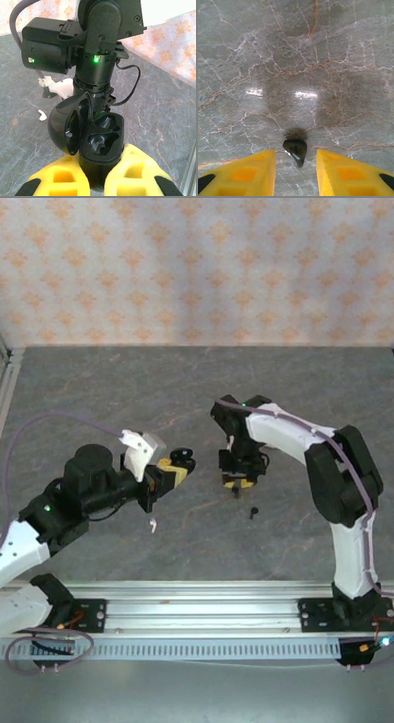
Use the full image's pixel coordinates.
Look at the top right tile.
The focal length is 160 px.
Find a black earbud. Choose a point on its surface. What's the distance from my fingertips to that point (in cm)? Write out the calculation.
Where the fingertips would meet: pixel (296, 156), depth ≈ 9.3 cm
Black earbud: pixel (294, 150), depth ≈ 10.5 cm
Forward = object depth − fingertip depth = 10.5 − 9.3 = 1.2 cm
Right of the fingertips ≈ -0.1 cm
Down from the fingertips ≈ 0.0 cm
Straight-line distance = √(forward² + right² + down²) = √(1.2² + (-0.1)² + 0.0²) = 1.2 cm
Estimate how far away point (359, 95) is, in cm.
8.8
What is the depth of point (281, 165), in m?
0.128
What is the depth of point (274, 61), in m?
0.082
